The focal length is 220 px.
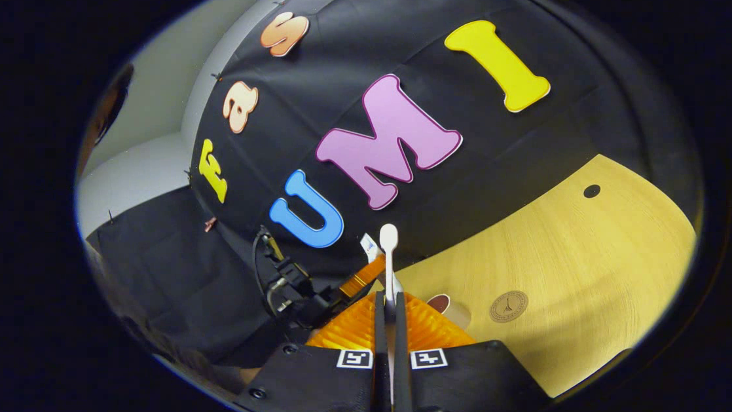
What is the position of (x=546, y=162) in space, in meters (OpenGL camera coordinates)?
(0.526, 0.141, -0.432)

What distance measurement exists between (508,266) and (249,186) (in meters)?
0.981

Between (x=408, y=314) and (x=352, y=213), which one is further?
(x=352, y=213)

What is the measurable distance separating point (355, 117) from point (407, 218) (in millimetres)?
386

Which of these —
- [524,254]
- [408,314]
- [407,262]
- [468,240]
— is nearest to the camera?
[408,314]

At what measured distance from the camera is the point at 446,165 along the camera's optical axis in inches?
21.00

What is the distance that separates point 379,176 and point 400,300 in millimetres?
516

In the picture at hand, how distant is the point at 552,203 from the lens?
0.440 m

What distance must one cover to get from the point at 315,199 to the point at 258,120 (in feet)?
1.331

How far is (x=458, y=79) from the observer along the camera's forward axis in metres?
0.401

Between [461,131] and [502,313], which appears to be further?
[461,131]

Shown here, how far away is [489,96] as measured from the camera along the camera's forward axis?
0.396 m

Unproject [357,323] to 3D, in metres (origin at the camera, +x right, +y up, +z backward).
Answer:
(-0.006, -0.070, -0.094)

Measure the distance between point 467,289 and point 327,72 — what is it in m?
0.818

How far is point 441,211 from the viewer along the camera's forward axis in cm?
61.9

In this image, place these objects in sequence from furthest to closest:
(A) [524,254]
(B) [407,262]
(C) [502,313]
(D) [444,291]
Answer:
(B) [407,262] → (D) [444,291] → (A) [524,254] → (C) [502,313]

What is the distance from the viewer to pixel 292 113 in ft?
1.950

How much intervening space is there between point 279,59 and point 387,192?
66.7 centimetres

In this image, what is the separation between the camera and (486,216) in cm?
59.3

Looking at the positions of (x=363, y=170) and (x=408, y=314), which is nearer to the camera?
(x=408, y=314)

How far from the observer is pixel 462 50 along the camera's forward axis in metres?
0.349

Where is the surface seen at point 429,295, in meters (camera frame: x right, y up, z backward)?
(0.199, -0.327, -0.595)

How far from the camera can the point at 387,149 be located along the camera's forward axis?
0.558 metres
